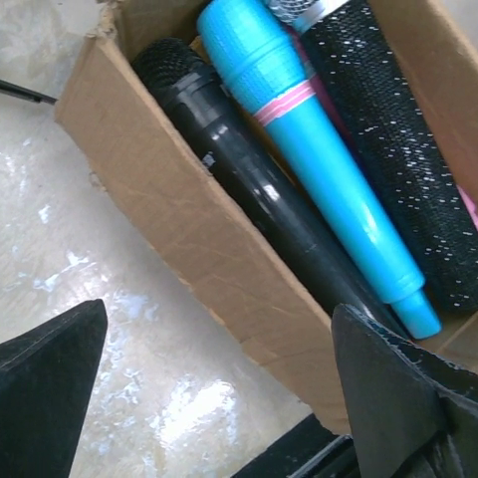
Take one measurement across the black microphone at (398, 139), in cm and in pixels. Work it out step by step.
Actual size ~ 4.0 cm
Edges: (359, 162), (425, 124)
Size in pixels = sqrt((425 - 359)**2 + (162 - 124)**2) = 76 px
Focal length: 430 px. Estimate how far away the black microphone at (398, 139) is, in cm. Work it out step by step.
Depth = focal length * actual size / size in pixels = 430 * 4.0 / 76 = 22.6 cm
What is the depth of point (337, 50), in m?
0.22
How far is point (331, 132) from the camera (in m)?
0.24
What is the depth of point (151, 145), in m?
0.20
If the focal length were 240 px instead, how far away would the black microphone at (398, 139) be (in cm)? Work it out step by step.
Depth = focal length * actual size / size in pixels = 240 * 4.0 / 76 = 12.6 cm
